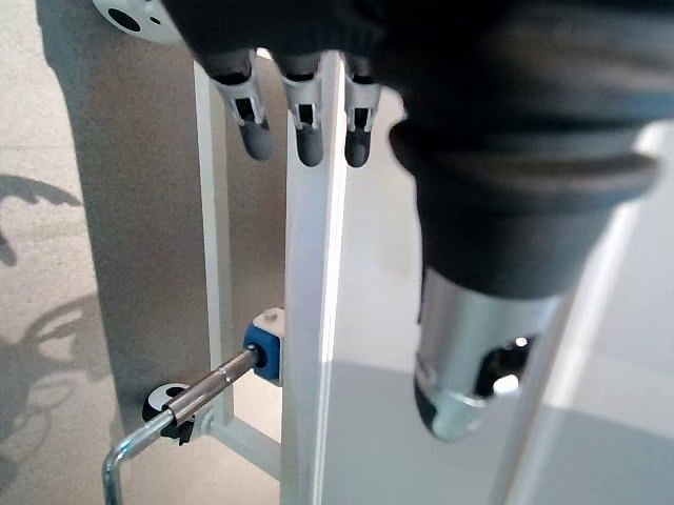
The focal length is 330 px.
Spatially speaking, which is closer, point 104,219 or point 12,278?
point 12,278

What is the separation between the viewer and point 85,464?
0.60 meters

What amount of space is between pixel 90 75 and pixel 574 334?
25.36 inches

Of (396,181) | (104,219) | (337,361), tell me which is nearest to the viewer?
(396,181)

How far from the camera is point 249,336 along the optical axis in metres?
0.34

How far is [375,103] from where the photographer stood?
0.15 meters

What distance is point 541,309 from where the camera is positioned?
66 millimetres

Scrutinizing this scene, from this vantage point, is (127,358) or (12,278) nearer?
(12,278)

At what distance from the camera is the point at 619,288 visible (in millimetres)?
133

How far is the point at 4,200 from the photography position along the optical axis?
43.0cm

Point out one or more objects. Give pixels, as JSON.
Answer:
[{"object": "blue-and-white bushing", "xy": [263, 345]}, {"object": "crank shaft", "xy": [206, 390]}]

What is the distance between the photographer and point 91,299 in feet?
1.77

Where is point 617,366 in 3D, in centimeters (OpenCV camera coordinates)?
(11.5, 4.1, 13.9)

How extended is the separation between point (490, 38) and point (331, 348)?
19.3cm

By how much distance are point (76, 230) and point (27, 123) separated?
153 mm

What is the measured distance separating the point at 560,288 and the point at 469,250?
20 mm

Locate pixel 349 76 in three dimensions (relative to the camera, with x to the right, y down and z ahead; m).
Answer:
(0.002, -0.081, 0.138)

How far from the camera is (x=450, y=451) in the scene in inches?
7.41
